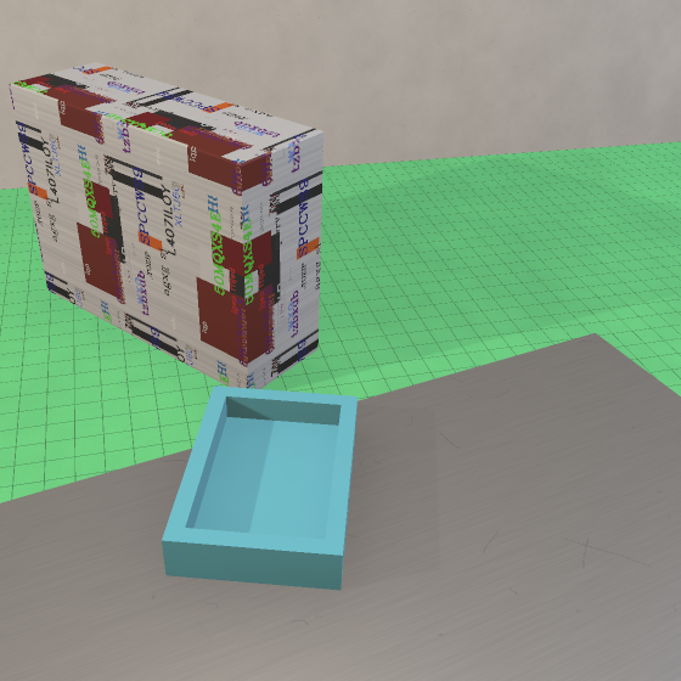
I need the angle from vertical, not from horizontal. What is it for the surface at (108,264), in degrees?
0 degrees.

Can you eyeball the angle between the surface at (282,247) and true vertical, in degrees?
0 degrees.

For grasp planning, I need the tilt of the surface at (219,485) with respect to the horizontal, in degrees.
0 degrees.

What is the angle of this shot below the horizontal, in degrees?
34 degrees.

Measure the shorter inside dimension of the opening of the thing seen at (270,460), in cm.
5cm.

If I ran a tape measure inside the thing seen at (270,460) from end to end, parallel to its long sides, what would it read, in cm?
8cm.

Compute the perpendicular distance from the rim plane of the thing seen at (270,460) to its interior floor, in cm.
1cm.

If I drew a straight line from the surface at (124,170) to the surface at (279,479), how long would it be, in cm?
16cm.

